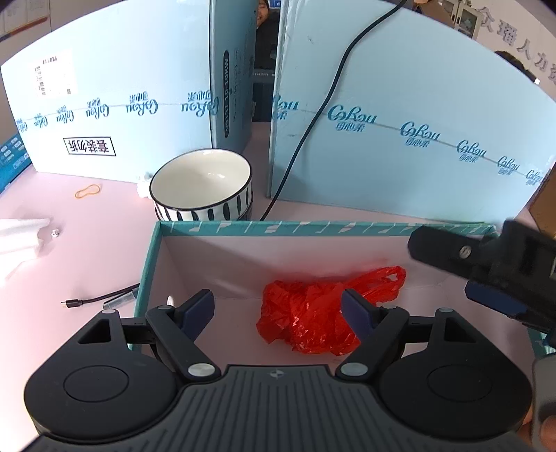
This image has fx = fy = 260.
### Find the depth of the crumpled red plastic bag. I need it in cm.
18 cm

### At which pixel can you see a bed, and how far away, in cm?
The camera can't see the bed from here.

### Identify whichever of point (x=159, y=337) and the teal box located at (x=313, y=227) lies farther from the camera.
the teal box located at (x=313, y=227)

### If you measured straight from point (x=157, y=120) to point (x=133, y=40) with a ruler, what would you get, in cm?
11 cm

